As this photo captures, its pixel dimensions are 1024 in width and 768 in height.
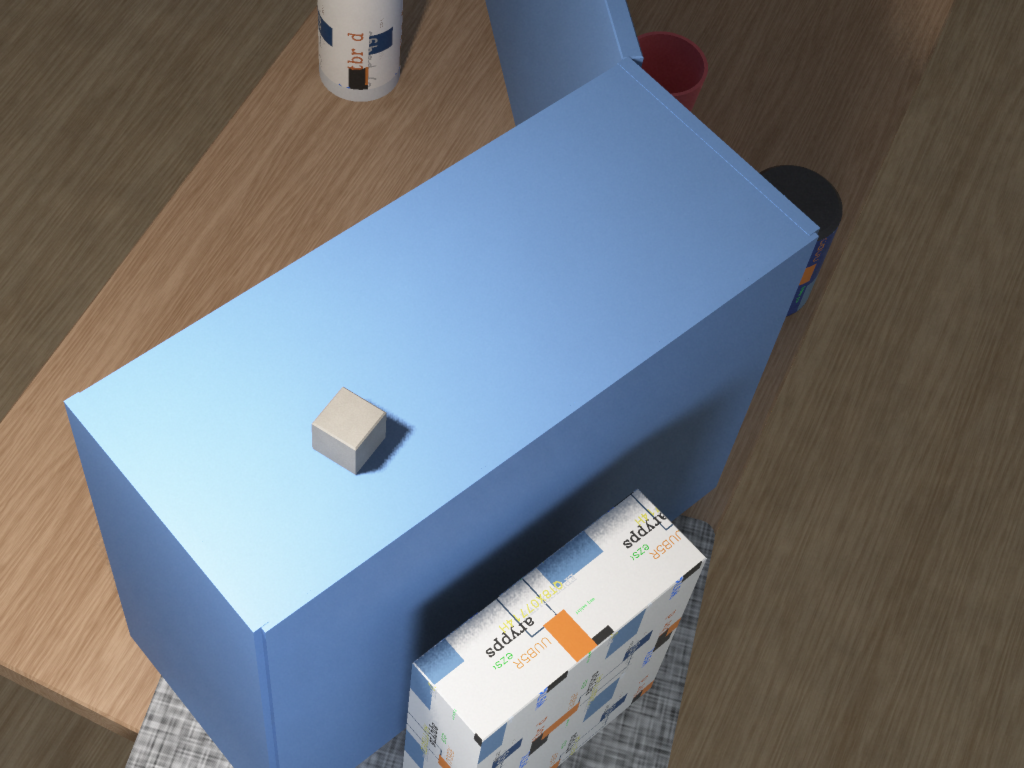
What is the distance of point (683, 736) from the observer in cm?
209.0

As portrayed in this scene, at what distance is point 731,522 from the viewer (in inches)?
88.91

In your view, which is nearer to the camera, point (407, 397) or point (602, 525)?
point (407, 397)

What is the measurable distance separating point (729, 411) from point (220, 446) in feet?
1.267

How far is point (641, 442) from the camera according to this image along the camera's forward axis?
1007 mm

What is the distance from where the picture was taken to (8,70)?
8.422ft

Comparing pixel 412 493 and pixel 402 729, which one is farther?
pixel 402 729

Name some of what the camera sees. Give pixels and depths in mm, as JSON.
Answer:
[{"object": "box", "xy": [555, 648], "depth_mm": 918}]

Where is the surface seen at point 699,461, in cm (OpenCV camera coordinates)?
(13.0, 5.4, 113.6)

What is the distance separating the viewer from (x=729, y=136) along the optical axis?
4.604 ft

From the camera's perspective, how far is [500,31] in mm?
1403

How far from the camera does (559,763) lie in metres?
1.094

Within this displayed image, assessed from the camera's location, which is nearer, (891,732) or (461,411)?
(461,411)

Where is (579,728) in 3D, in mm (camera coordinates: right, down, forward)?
(43, 222, 1055)

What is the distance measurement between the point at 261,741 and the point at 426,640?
0.381 feet

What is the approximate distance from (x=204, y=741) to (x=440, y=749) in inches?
8.10

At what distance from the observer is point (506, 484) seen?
2.915 ft

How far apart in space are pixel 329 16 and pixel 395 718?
1.882ft
